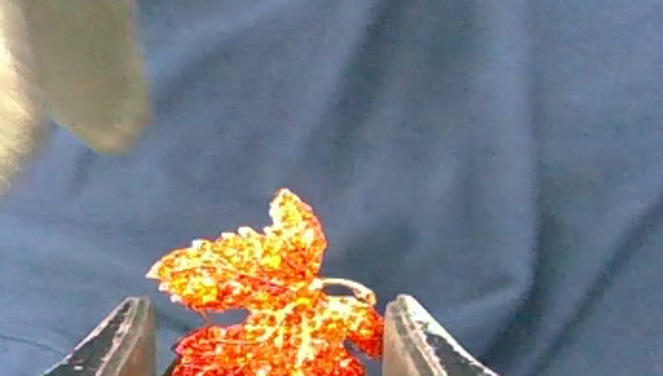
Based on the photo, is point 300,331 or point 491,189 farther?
point 491,189

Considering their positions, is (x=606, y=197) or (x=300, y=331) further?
(x=606, y=197)

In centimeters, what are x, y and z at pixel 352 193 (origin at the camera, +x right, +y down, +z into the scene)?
(0.6, 0.2, 26.2)

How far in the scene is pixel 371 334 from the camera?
0.146 m

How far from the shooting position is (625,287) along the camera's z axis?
0.246 metres

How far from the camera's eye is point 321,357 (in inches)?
5.60

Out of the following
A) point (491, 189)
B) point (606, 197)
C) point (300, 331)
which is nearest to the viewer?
point (300, 331)

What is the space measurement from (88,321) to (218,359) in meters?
0.127

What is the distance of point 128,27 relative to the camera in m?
0.158

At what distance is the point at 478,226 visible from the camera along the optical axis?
25.6cm

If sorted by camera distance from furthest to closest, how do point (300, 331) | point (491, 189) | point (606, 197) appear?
point (606, 197)
point (491, 189)
point (300, 331)

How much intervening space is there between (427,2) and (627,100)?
2.90 inches

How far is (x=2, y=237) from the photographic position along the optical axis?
0.851 feet

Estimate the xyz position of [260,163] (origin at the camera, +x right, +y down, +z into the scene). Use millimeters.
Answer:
(-23, -8, 268)

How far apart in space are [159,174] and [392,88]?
8.2cm

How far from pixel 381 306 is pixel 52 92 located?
125 millimetres

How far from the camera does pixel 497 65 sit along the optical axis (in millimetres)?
244

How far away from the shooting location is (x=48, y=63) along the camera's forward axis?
0.157m

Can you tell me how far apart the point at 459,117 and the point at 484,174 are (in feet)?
0.147

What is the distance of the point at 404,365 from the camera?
0.122m

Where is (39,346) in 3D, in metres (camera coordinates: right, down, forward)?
(-0.088, 0.048, 0.242)

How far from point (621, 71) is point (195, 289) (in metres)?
0.190
